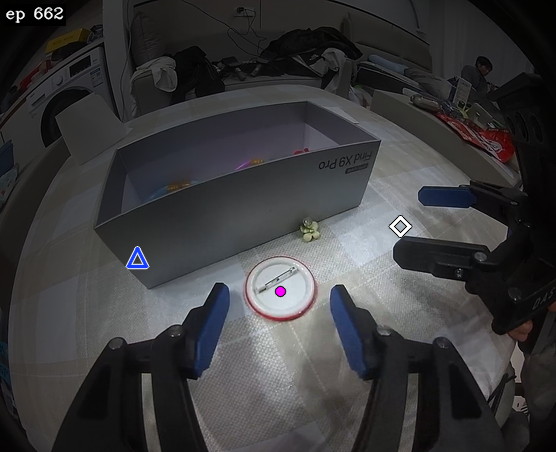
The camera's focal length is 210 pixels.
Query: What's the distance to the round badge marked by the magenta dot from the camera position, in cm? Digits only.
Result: 12.5
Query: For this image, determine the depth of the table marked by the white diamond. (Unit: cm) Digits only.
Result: 16.3
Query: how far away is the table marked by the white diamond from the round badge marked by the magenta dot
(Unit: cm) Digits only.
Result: 11.7
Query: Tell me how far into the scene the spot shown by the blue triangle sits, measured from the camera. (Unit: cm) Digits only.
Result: 9.9
